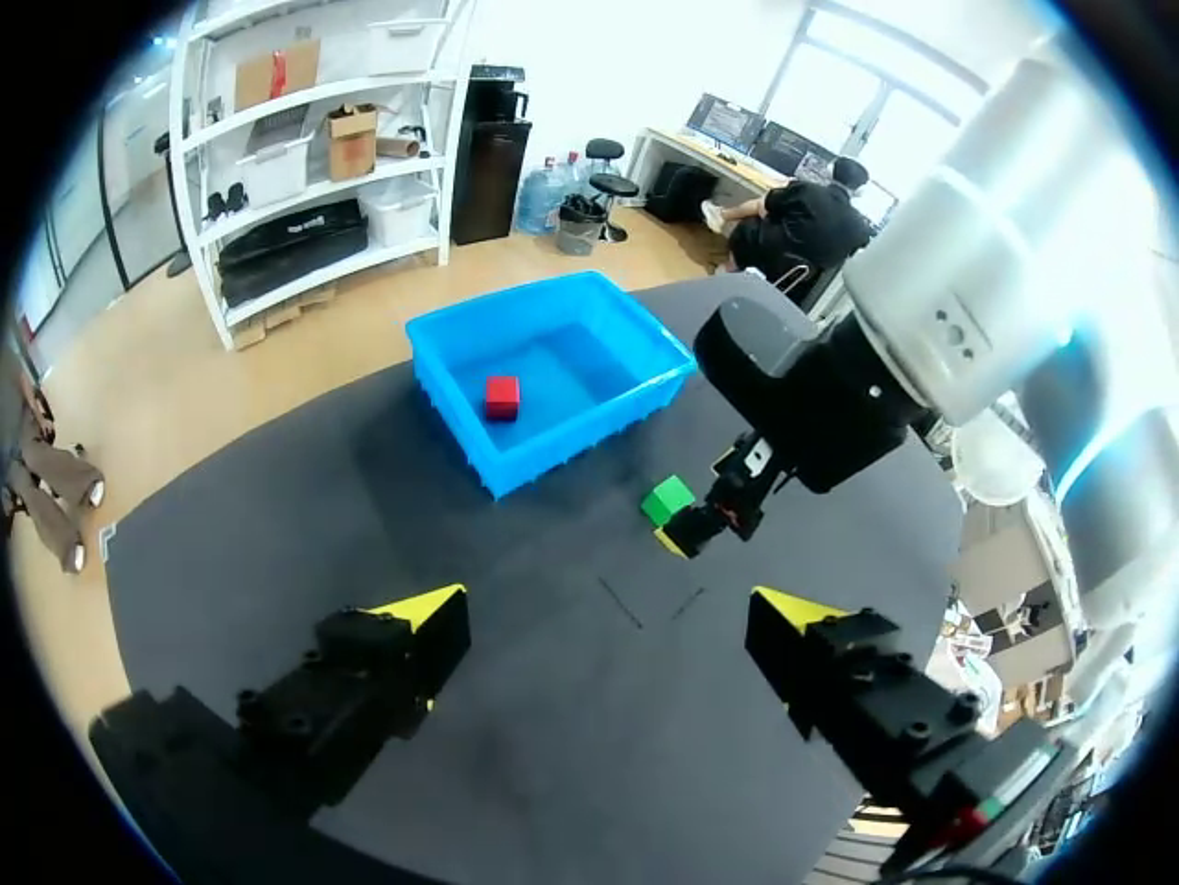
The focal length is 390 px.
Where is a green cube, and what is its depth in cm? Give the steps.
Pixel: (667, 498)
Edge pixels: (647, 515), (686, 485)
Apparent size = √((686 - 647)² + (515 - 485)²) = 49 px
Physical size ≈ 4.3 cm
Depth = focal length × physical size / apparent size = 390 × 4.3 / 49 = 34.2 cm
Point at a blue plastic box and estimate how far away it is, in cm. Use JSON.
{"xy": [555, 432], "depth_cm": 27.3}
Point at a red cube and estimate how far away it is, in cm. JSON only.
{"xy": [500, 395], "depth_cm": 32.4}
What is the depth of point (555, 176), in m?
1.72
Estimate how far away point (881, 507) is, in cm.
44.1
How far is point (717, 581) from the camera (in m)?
0.32
